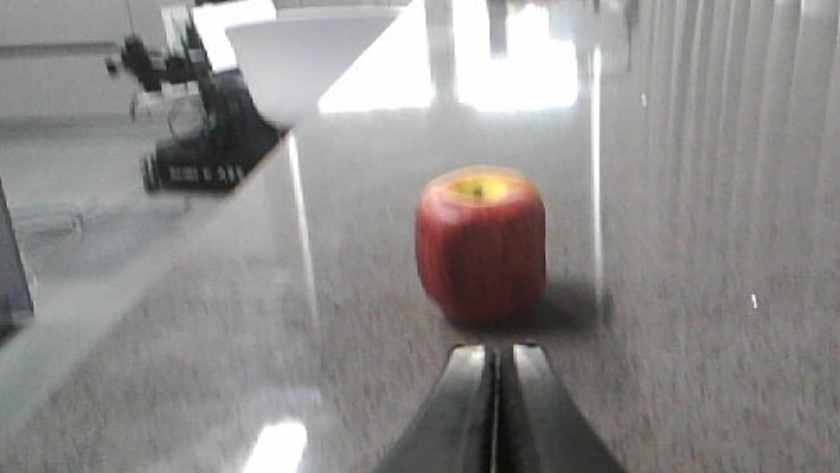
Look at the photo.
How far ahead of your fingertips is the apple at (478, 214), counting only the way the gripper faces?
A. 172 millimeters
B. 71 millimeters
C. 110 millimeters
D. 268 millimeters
D
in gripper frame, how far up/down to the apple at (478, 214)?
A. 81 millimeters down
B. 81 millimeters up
A
